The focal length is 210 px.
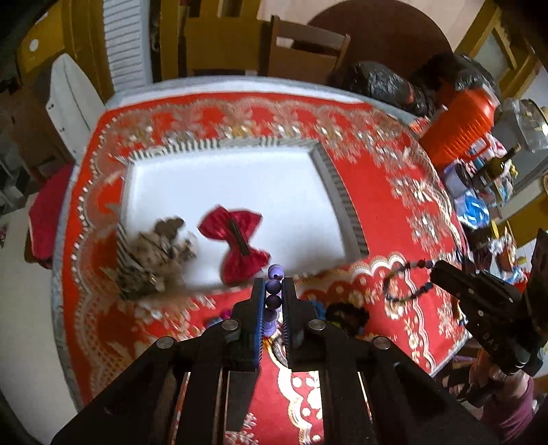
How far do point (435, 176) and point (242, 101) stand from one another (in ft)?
1.75

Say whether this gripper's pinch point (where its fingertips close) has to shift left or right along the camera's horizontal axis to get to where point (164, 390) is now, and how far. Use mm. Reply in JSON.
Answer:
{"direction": "left", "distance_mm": 32}

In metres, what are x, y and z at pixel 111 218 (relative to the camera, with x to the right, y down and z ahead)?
(-0.245, -0.017, 0.248)

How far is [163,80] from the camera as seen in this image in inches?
29.04

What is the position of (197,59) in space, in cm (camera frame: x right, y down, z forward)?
(-33.8, -75.2, 65.5)

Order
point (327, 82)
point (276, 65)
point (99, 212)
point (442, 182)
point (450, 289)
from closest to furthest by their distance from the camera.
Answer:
point (450, 289), point (99, 212), point (442, 182), point (276, 65), point (327, 82)

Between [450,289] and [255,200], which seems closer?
[450,289]

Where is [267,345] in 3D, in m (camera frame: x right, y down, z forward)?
(-0.008, 0.143, 0.233)

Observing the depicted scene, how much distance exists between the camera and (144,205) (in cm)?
26.7

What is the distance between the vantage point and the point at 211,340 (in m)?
0.07

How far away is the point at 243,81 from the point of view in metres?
0.46

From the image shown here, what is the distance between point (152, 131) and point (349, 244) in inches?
16.40

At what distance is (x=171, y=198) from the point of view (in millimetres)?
282

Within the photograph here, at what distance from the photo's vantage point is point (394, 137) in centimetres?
49.2

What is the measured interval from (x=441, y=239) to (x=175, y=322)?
1.834ft

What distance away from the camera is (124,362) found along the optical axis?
0.580ft

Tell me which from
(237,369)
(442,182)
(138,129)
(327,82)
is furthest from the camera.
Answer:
(327,82)

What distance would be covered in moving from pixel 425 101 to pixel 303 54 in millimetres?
693

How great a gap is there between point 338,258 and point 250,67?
3.069ft

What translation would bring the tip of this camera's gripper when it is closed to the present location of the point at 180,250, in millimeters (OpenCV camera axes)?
(-89, -16, 55)

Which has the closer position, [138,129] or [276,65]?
[138,129]

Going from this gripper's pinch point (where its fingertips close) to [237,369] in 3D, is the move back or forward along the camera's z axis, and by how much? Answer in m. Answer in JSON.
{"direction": "back", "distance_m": 0.070}

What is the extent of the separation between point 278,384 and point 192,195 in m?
0.29

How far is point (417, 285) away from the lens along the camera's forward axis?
1.049 feet

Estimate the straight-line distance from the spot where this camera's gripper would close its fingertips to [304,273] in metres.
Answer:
0.16

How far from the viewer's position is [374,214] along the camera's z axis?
36.2cm

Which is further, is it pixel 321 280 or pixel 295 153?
pixel 295 153
